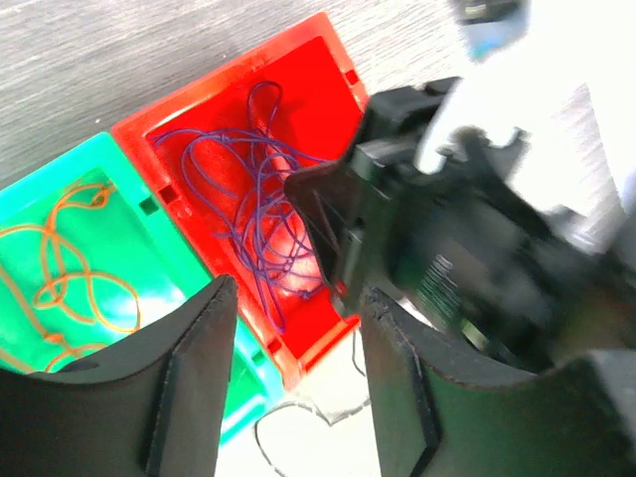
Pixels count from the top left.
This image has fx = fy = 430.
front-most of the red bin @ 302,45, the green bin @ 98,154: The green bin.
greater camera distance (the surface at 377,100, the surface at 44,397): The surface at 377,100.
distance camera to the surface at 396,438: 9.1 cm.
depth order the surface at 478,287 vs the surface at 247,88 - farther: The surface at 247,88.
camera distance the surface at 273,411 minus the surface at 203,339: 20.4 cm.
